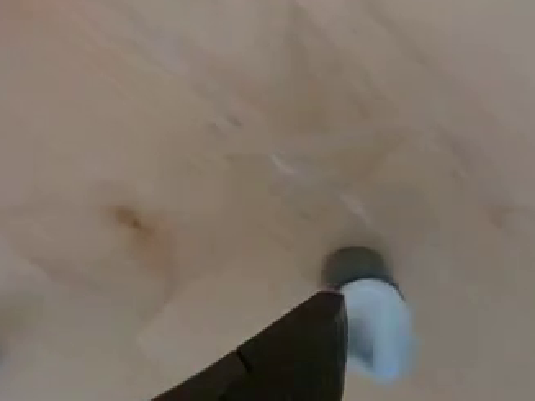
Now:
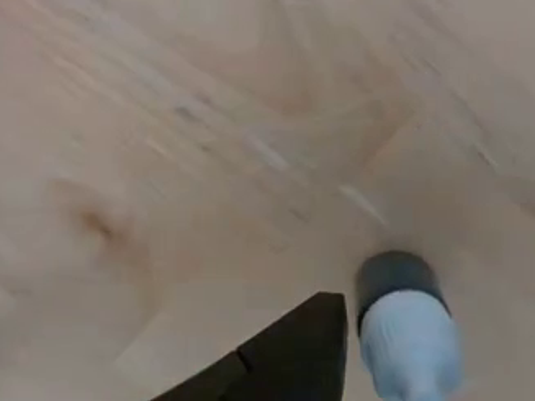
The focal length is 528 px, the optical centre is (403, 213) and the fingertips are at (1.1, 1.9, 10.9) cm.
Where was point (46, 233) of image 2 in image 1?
[84, 224]
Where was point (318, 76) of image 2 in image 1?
[328, 103]
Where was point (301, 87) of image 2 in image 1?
[314, 112]
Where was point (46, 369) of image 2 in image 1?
[73, 343]
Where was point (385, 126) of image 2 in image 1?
[381, 147]
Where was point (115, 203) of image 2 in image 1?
[147, 202]
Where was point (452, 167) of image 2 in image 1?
[434, 183]
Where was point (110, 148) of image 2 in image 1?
[147, 154]
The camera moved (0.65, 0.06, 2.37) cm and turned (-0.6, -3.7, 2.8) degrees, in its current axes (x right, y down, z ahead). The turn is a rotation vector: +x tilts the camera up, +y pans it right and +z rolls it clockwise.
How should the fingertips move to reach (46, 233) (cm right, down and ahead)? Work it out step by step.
In image 1: (84, 224)
Lens distortion: small
Without the rotation = (84, 224) rotated by (0.6, 3.7, -2.8) degrees = (130, 232)
Shift in x = 130 − 46 = 84 px
Pixels from centre = 130 − 403 = -273 px
Depth = (focal length × move right − pixels from centre × move ahead) / shift = (528 × 0.65 − (-273) × 2.37) / 84 = (343.2 − (-647.01)) / 84 = 990.21 / 84 = 11.8 cm
Right of the camera = (x − centre x) × depth / focal length = (46 − 403) × 11.8 / 528 = -8.0 cm
Down from the camera = (y − centre y) × depth / focal length = (233 − 213) × 11.8 / 528 = 0.4 cm
Offset = (right, down, depth) − fingertips = (-8.0, 0.4, 11.8) − (1.1, 1.9, 10.9) = (-9.1, -1.5, 0.9) cm
Between the fingers? no
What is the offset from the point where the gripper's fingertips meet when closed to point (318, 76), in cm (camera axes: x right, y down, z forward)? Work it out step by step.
In image 1: (328, 103)
Lens distortion: small
Without the rotation = (328, 103) rotated by (0.6, 3.7, -2.8) degrees = (357, 101)
Shift in x = 357 − 318 = 39 px
Pixels from centre = 357 − 403 = -46 px
Depth = (focal length × move right − pixels from centre × move ahead) / shift = (528 × 0.65 − (-46) × 2.37) / 39 = (343.2 − (-109.02)) / 39 = 452.22 / 39 = 11.6 cm
Right of the camera = (x − centre x) × depth / focal length = (318 − 403) × 11.6 / 528 = -1.9 cm
Down from the camera = (y − centre y) × depth / focal length = (76 − 213) × 11.6 / 528 = -3.0 cm
Offset = (right, down, depth) − fingertips = (-1.9, -3.0, 11.6) − (1.1, 1.9, 10.9) = (-3.0, -4.9, 0.7) cm
Between the fingers? no
